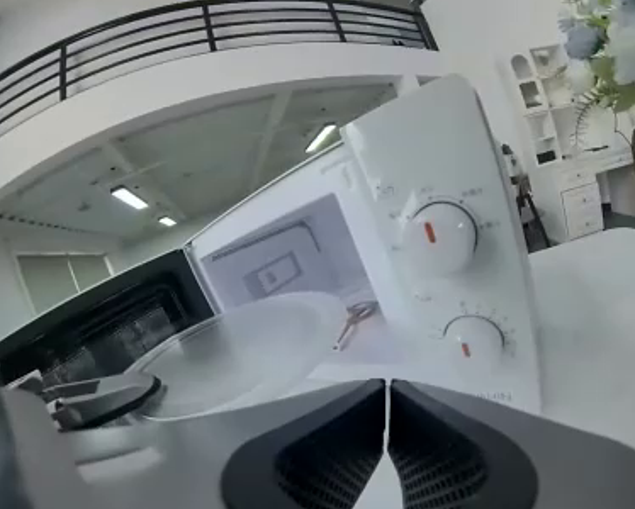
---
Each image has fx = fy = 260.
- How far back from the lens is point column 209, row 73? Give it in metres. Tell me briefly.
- Its depth is about 2.000 m.
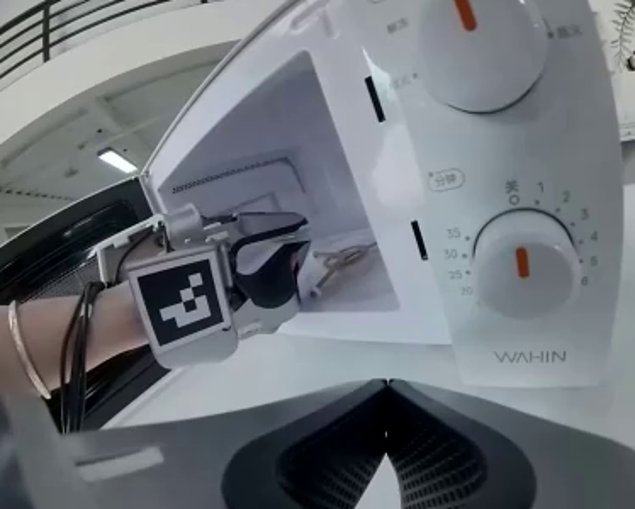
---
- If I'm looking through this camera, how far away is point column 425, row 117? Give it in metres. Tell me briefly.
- Somewhere near 0.077 m.
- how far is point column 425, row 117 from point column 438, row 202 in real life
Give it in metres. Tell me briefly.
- approx 0.032 m
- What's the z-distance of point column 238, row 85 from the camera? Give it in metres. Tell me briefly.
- About 0.160 m from the camera.
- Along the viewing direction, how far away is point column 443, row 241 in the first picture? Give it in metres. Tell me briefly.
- The camera is 0.113 m from point column 443, row 241 in the first picture.
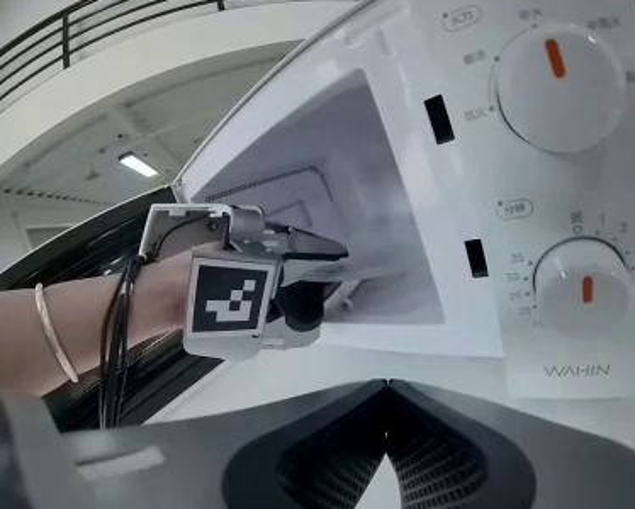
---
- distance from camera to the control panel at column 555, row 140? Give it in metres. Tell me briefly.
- 0.049 m.
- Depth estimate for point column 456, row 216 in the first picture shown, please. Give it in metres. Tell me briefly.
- Its depth is about 0.111 m.
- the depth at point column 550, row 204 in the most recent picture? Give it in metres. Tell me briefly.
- The depth is 0.066 m.
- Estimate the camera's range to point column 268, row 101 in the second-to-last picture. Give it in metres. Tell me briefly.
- About 0.180 m.
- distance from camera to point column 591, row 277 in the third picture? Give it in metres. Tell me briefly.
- The camera is 0.052 m from point column 591, row 277 in the third picture.
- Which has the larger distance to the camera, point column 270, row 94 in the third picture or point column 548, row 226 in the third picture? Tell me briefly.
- My answer is point column 270, row 94 in the third picture.
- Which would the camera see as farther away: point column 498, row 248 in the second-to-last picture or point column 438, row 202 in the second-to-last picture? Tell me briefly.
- Point column 438, row 202 in the second-to-last picture lies farther out.
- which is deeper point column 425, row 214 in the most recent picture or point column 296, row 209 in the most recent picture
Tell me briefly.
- Point column 296, row 209 in the most recent picture.
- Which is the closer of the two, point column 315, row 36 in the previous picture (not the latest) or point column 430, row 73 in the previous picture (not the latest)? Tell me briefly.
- Pretty sure it's point column 430, row 73 in the previous picture (not the latest).
